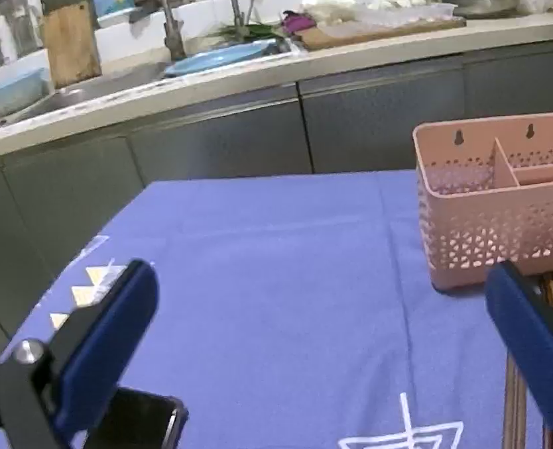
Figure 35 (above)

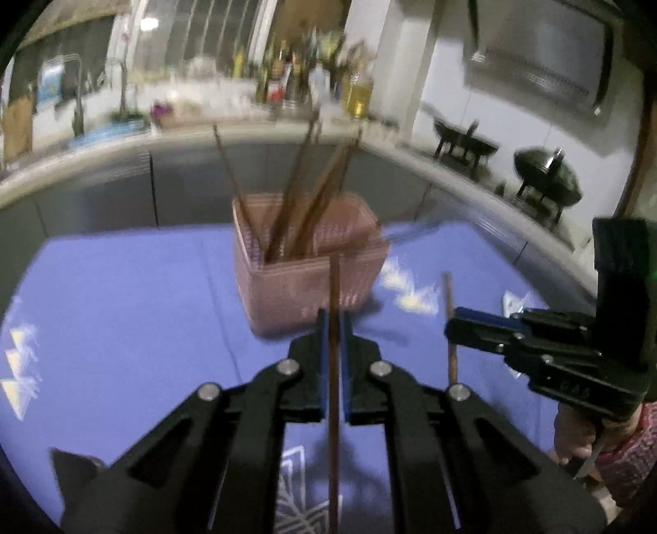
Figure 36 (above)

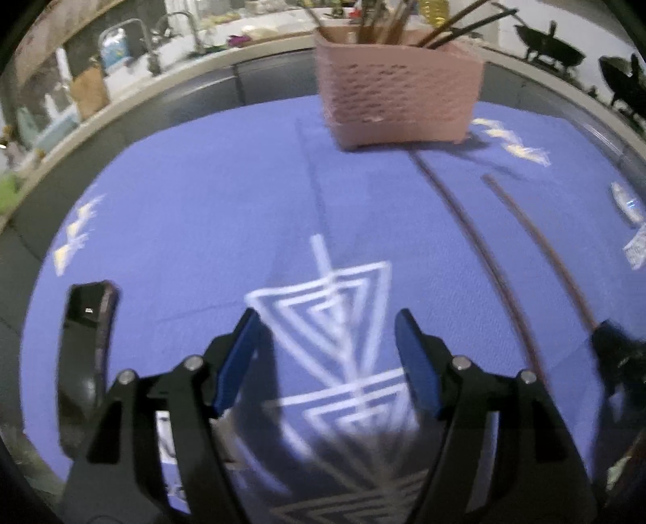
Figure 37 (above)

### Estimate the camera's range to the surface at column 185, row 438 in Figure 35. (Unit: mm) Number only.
273

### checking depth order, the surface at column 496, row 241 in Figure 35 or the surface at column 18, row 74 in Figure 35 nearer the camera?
surface at column 496, row 241 in Figure 35

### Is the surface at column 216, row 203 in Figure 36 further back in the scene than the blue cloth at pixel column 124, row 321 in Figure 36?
Yes.

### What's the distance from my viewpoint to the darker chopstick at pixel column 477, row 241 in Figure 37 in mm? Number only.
150

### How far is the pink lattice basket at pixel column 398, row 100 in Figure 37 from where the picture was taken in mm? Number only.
183

